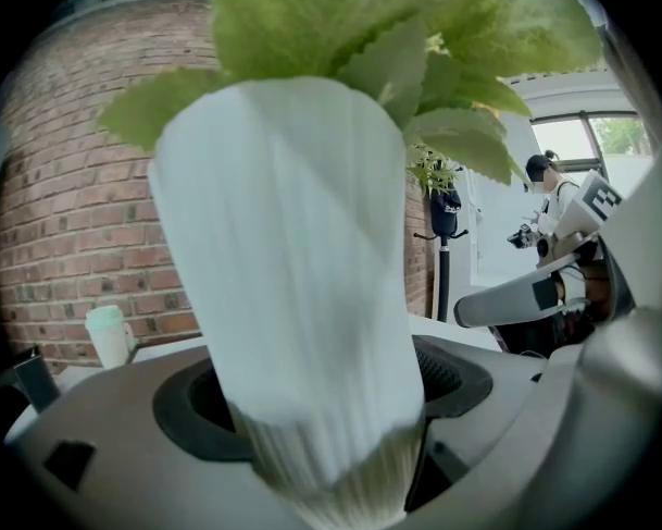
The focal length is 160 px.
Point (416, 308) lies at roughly 41 inches from the camera.
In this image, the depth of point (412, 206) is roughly 38 inches.
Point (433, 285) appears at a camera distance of 46 inches.
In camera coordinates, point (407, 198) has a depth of 36 inches.
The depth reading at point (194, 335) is 14 inches.
